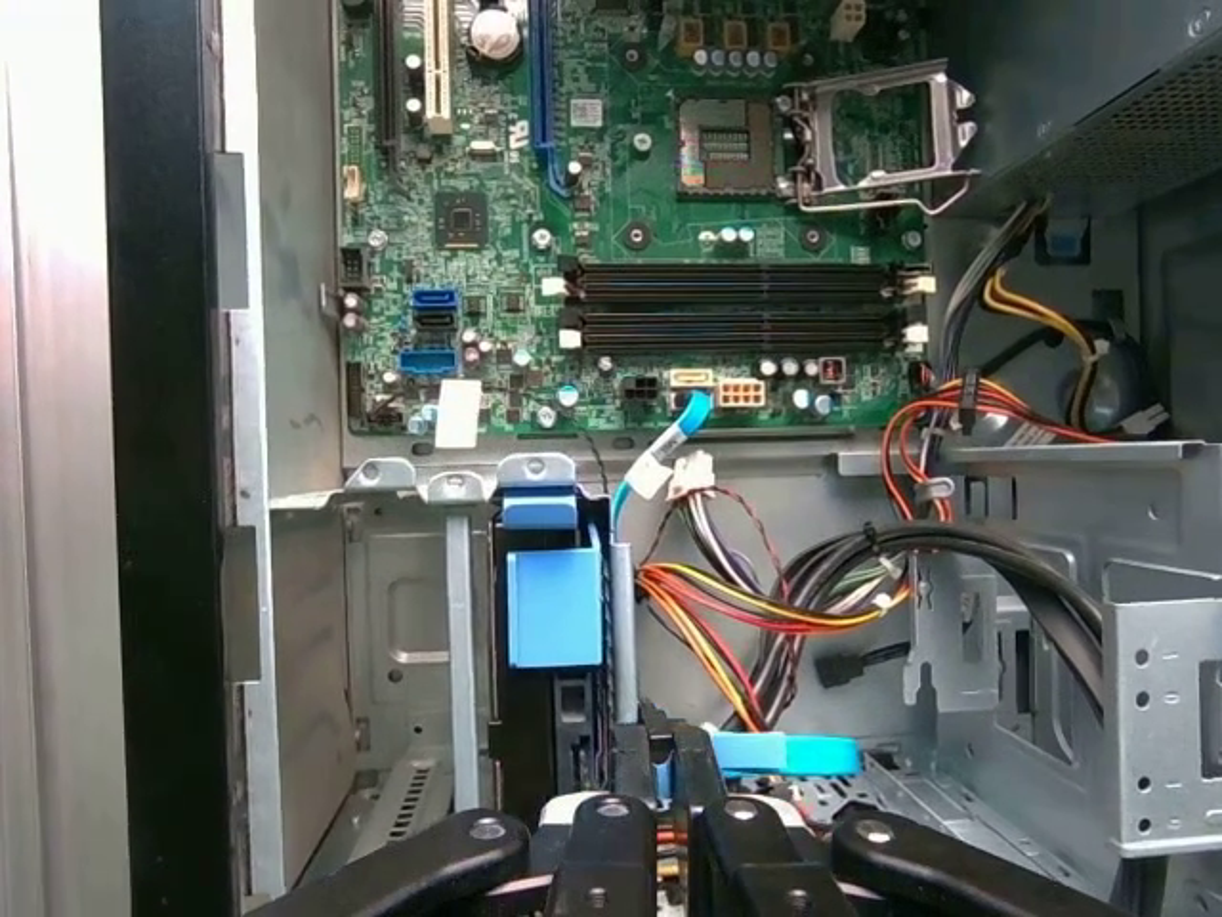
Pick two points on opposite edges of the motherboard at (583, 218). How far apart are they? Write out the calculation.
Actual span ≈ 24.0 cm
Opposite edges: (342, 218), (923, 218)
Apparent span = 923 − 342 = 581 px
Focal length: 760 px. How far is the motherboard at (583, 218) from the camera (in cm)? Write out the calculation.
Distance from the camera = focal length × actual span ÷ apparent span = 760 × 24.0 ÷ 581 = 31.4 cm
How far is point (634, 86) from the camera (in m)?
0.310
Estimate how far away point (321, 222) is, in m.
0.281
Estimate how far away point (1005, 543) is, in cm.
24.8
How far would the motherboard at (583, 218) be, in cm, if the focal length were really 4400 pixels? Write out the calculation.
Distance from the camera = focal length × actual span ÷ apparent span = 4400 × 24.0 ÷ 581 = 181.8 cm
